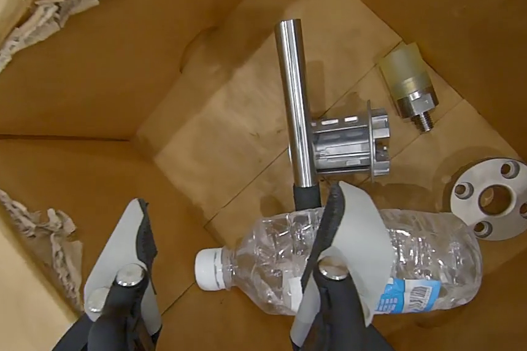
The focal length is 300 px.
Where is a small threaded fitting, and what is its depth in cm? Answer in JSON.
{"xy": [409, 81], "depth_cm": 19.8}
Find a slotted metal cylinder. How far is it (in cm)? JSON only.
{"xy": [348, 145], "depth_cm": 19.8}
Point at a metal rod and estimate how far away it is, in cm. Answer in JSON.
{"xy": [292, 97], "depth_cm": 19.2}
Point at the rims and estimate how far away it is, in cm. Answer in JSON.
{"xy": [463, 207], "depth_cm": 19.7}
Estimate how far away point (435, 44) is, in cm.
18.3
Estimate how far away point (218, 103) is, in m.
0.265
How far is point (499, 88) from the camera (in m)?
0.164
